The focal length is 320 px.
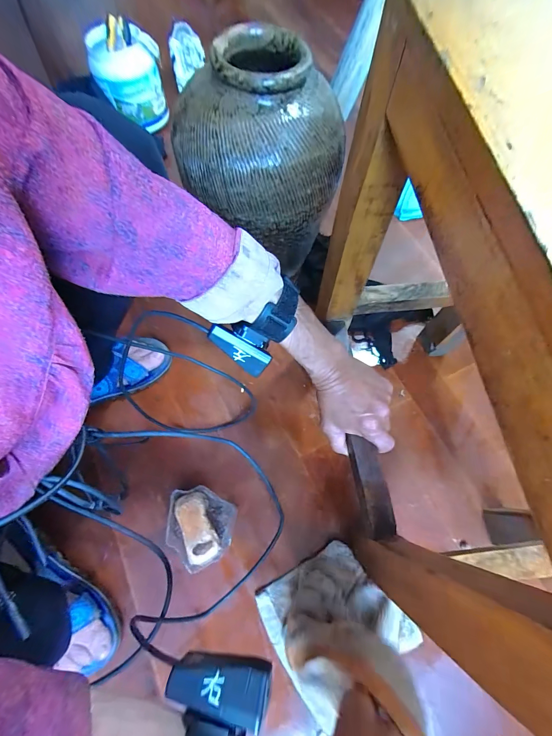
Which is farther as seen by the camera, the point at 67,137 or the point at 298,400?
the point at 298,400

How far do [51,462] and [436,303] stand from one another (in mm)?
472

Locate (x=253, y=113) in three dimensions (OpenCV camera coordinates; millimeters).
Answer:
(-25, -287, 359)

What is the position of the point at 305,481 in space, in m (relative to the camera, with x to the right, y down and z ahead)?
(0.046, 0.178, 0.500)

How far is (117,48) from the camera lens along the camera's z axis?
0.700 m

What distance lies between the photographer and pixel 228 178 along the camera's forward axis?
1.258 ft

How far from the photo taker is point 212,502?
1.572ft

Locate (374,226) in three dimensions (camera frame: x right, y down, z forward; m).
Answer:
(0.085, -0.122, 0.273)

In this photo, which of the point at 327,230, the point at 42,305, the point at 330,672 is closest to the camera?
the point at 42,305

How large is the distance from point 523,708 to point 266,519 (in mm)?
380

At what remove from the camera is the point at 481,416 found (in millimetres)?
538

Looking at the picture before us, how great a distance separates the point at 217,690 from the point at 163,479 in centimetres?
30.6

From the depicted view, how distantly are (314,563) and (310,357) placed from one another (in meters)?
0.301

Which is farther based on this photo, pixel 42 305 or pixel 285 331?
pixel 285 331

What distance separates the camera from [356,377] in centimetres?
35.4

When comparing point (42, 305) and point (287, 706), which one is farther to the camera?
point (287, 706)

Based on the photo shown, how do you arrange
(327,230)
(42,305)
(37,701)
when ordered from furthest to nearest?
(327,230)
(37,701)
(42,305)

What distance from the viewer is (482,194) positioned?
11.9cm

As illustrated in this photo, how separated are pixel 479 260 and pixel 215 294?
198mm

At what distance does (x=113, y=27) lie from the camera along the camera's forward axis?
68.7cm

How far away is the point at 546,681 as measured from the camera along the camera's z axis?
0.369 ft

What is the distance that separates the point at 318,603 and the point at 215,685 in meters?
0.214

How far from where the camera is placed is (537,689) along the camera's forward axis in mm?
116
